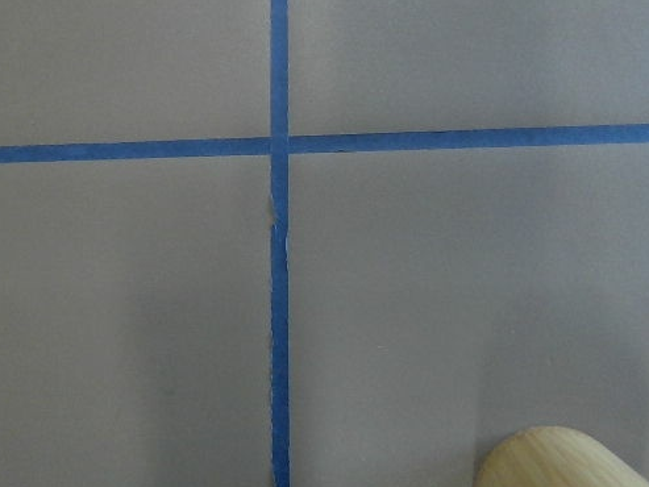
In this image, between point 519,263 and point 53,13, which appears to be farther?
point 53,13

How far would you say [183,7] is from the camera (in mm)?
348

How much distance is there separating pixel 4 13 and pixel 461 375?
1.115ft

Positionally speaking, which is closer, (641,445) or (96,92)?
(641,445)

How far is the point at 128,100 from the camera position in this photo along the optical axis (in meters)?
0.35

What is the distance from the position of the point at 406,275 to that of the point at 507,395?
0.270 feet

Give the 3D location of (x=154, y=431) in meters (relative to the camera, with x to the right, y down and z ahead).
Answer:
(-0.095, 0.105, 0.344)

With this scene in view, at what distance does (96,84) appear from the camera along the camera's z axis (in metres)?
0.35

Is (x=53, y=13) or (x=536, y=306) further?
(x=53, y=13)

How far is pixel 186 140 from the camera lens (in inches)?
13.63

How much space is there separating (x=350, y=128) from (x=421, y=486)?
0.20m

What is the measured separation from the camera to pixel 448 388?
33.4cm

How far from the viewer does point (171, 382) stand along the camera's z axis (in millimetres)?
344

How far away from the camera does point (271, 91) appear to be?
34.4 centimetres

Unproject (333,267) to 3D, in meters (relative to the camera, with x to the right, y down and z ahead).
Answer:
(0.005, 0.013, 0.339)

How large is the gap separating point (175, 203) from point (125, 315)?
0.229 feet

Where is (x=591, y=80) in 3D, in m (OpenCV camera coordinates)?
(0.145, -0.088, 0.332)

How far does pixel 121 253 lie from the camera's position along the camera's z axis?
1.140ft

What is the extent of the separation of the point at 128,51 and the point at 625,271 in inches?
11.95

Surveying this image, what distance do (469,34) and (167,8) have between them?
174mm

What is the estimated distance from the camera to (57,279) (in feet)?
1.15
